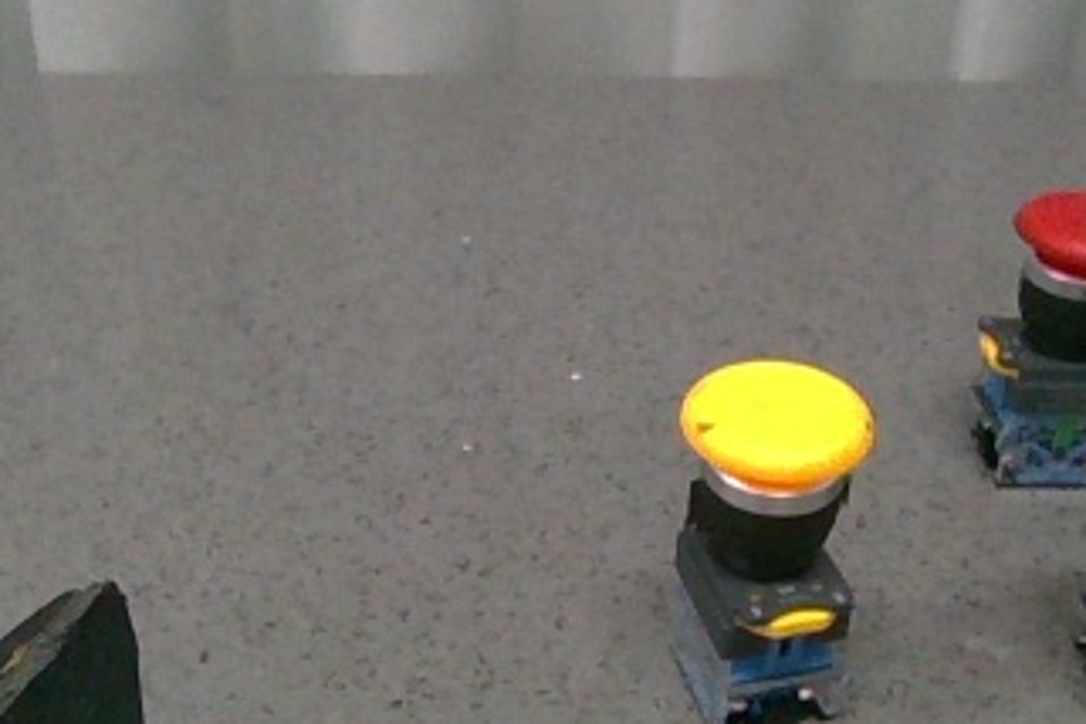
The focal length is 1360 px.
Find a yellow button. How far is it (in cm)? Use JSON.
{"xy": [783, 427], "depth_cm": 26.6}
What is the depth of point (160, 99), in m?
0.654
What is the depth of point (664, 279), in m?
0.483
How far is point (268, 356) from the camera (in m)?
0.434
